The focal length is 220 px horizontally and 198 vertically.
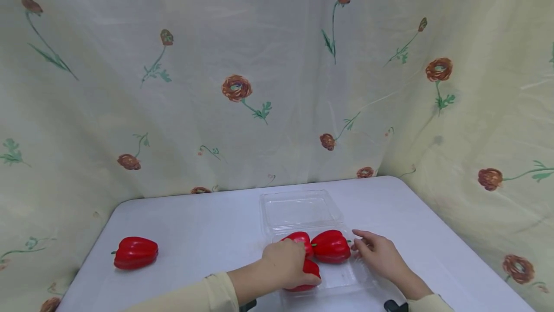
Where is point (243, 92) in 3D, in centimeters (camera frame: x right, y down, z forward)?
(-6.6, -17.3, 54.7)

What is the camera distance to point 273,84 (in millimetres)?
560

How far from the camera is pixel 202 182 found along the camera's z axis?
736 millimetres

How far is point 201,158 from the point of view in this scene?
26.25 inches

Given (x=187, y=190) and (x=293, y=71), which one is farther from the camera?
(x=187, y=190)

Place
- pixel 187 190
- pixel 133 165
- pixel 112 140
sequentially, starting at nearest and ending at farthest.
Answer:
pixel 112 140
pixel 133 165
pixel 187 190

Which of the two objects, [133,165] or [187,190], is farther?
[187,190]

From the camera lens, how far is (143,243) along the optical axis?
21.41 inches

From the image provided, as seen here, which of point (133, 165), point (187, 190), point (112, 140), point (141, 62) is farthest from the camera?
point (187, 190)

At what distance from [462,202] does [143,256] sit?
0.856m

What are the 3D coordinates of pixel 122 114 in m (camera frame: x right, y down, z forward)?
(-0.355, -0.109, 0.531)

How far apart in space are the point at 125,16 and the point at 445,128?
33.13 inches

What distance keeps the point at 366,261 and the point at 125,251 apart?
0.553 m

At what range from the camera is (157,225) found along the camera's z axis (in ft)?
2.066

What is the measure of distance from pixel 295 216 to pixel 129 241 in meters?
0.440

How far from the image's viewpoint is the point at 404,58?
0.573 m

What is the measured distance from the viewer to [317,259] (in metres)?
0.551

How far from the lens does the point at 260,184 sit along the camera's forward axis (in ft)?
2.552

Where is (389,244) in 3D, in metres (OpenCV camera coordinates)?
(0.258, 0.214, 0.476)

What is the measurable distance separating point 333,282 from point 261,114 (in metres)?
0.492

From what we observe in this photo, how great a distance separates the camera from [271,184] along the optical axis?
0.785 meters

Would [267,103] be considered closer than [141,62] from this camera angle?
No

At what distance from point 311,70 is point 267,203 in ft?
1.458
